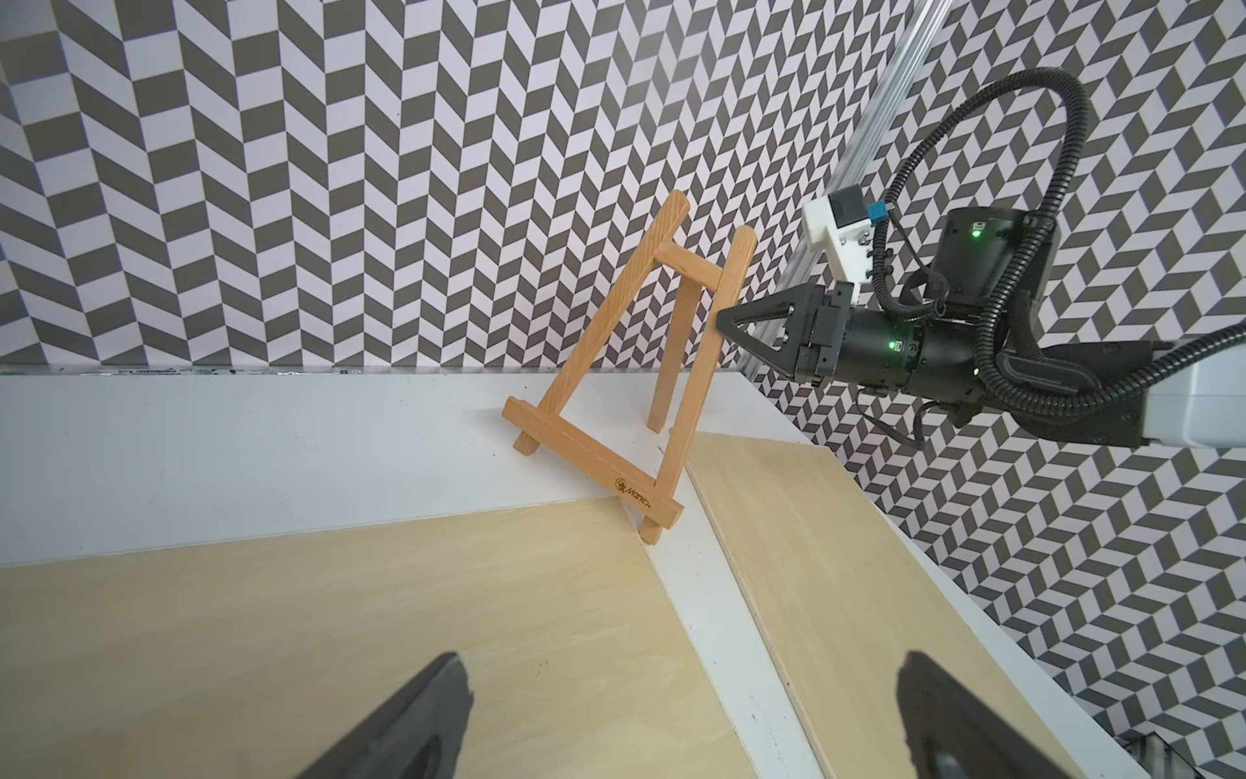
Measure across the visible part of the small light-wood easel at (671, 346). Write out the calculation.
Actual span ≈ 24.9 cm
Endpoints: (583, 471), (753, 232)
Span in pixels = √((753 - 583)² + (471 - 232)²) = 293 px
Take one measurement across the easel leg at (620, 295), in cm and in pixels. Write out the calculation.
Actual span ≈ 23.5 cm
Endpoints: (547, 413), (683, 195)
Span in pixels = √((683 - 547)² + (413 - 195)²) = 257 px
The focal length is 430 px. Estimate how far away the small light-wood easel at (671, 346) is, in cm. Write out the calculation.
Depth = focal length · actual span / span in pixels = 430 · 24.9 / 293 = 36.5 cm
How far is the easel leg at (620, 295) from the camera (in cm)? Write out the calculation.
Depth = focal length · actual span / span in pixels = 430 · 23.5 / 257 = 39.3 cm
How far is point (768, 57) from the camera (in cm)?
52.6
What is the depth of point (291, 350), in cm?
43.3
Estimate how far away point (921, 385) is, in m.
0.324
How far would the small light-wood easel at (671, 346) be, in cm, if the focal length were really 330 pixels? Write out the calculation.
Depth = focal length · actual span / span in pixels = 330 · 24.9 / 293 = 28.0 cm
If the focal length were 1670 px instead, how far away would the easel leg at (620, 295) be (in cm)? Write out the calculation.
Depth = focal length · actual span / span in pixels = 1670 · 23.5 / 257 = 152.7 cm
